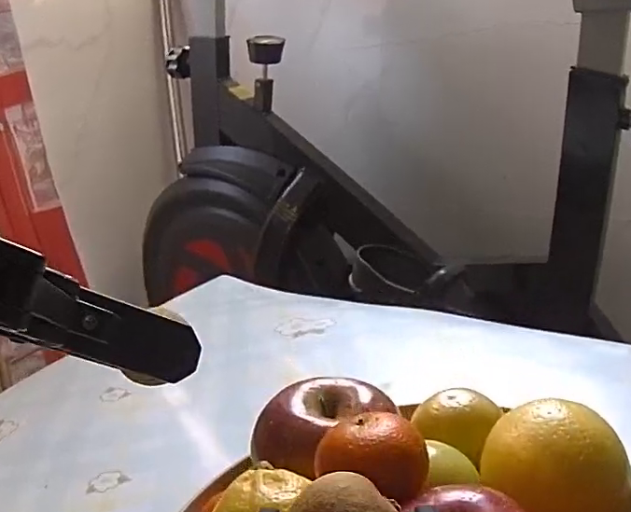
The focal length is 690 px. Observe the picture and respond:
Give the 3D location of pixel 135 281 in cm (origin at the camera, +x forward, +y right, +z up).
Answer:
(135.8, -35.7, -4.4)

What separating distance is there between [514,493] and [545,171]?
0.887m

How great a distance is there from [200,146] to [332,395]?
33.51 inches

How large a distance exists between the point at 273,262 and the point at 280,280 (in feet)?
0.125

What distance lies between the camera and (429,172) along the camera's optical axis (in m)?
1.174

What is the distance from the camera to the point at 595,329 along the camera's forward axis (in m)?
0.798

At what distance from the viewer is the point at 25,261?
150mm

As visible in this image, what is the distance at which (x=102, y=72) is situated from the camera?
4.238 ft

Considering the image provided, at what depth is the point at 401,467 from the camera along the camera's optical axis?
21.0cm

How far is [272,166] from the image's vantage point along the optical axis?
1.000 m

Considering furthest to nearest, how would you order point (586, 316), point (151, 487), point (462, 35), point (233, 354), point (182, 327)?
point (462, 35) → point (586, 316) → point (233, 354) → point (151, 487) → point (182, 327)

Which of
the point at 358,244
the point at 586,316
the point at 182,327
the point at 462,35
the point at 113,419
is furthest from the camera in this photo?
the point at 462,35

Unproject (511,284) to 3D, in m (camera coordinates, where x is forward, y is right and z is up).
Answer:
(0.820, 0.236, -0.032)

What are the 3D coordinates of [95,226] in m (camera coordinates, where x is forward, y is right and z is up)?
(1.295, -0.420, 0.065)

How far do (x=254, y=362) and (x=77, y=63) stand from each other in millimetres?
980

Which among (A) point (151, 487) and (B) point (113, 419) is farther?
(B) point (113, 419)

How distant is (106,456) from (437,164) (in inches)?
34.62

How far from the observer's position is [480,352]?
1.399 feet

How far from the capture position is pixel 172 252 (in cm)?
118.8

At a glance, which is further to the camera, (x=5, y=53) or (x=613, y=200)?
(x=613, y=200)

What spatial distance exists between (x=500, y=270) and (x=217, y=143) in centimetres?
47.9

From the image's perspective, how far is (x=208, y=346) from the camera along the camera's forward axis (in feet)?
1.716

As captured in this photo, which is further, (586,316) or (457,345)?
(586,316)
